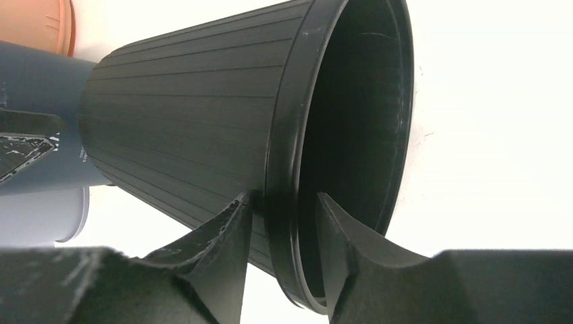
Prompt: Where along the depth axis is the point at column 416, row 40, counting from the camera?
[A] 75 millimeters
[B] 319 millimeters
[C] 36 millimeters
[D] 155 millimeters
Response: B

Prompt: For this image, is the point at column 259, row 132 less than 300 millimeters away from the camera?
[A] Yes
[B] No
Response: A

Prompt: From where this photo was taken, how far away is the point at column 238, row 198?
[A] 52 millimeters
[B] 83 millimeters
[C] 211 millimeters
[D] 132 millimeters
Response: D

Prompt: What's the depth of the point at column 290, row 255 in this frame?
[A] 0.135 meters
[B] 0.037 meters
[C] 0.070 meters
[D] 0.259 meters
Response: A

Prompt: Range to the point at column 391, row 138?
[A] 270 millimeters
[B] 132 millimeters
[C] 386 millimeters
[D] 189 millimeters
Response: A

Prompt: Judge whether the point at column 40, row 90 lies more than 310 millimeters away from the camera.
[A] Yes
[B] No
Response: A

